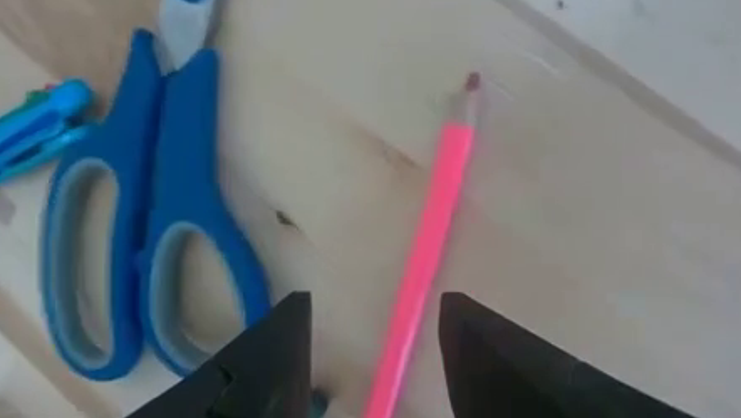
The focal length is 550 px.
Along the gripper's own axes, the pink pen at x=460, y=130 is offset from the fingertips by 0.02m right, 0.03m up and 0.03m forward.
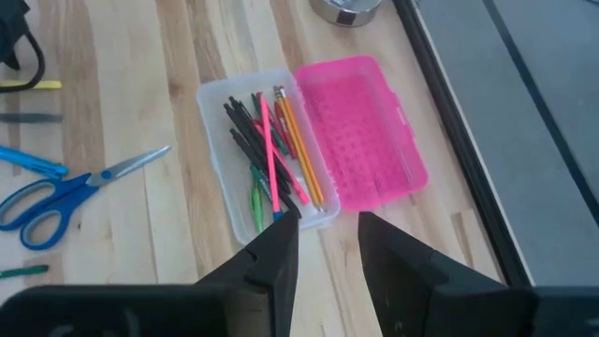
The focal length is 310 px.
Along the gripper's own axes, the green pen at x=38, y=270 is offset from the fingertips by 0.30m left, 0.16m down and 0.17m forward.
